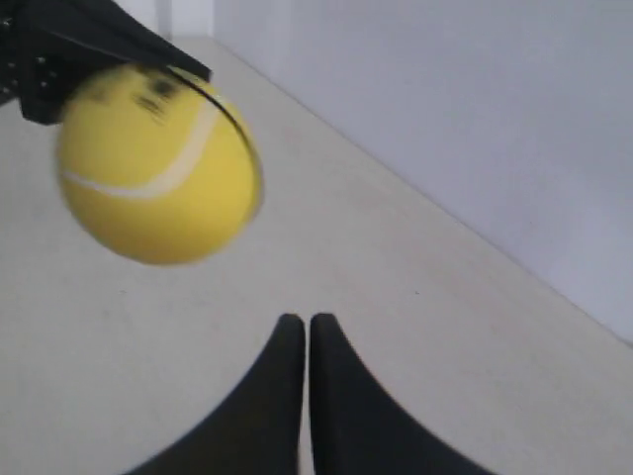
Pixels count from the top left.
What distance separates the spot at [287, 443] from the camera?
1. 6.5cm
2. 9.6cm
1.
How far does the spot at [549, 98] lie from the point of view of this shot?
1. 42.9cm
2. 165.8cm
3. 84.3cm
1.
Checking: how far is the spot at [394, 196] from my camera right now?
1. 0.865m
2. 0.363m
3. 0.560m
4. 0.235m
3.
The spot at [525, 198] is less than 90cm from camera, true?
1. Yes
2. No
1.
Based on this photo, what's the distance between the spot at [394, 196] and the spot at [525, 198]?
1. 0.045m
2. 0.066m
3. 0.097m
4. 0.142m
4.
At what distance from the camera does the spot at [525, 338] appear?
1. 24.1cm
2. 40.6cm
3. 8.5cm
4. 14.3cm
2.
